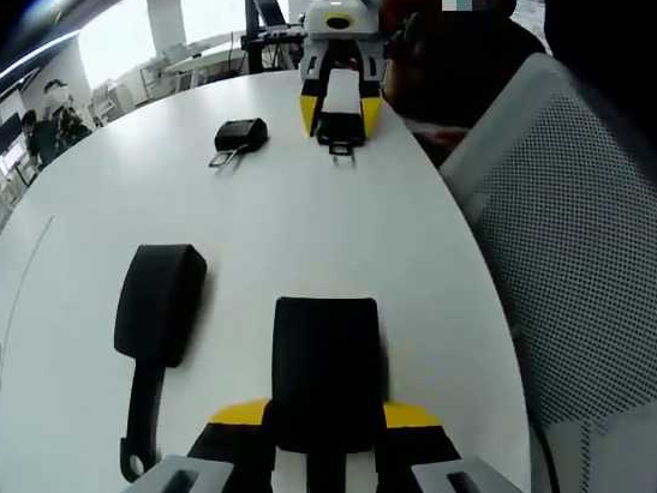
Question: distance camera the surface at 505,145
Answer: 189 mm.

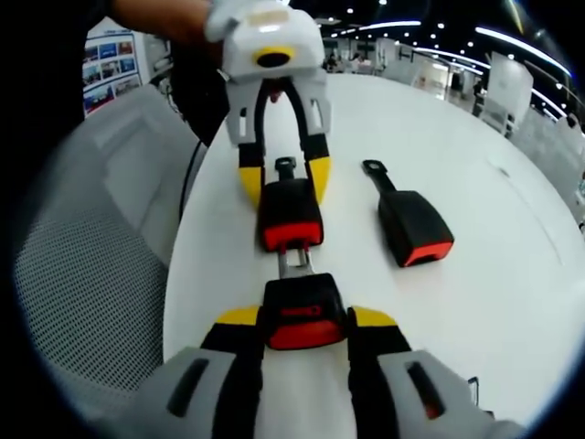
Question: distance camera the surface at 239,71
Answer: 107 mm.

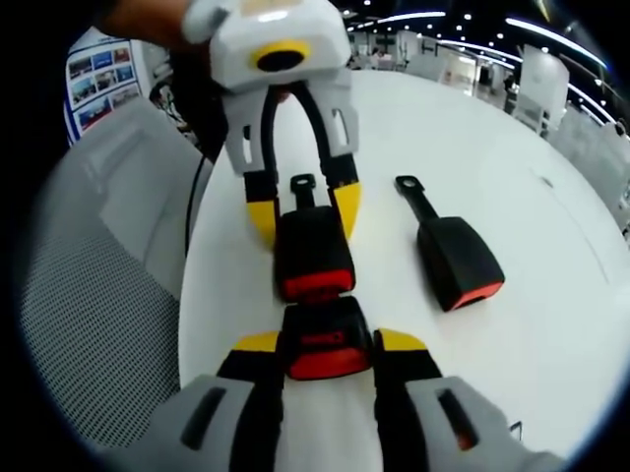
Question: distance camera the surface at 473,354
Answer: 100 mm.

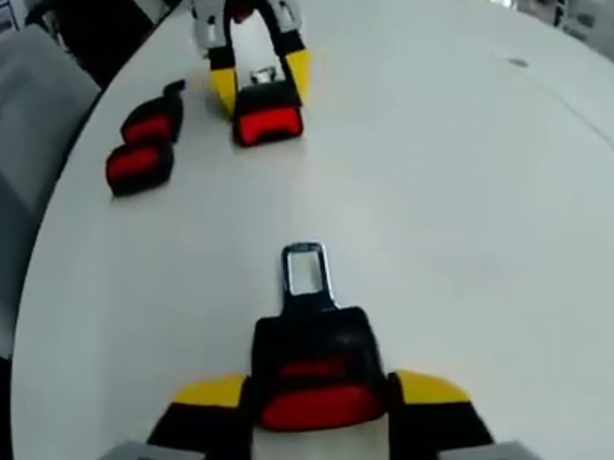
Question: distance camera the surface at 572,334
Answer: 120 mm.

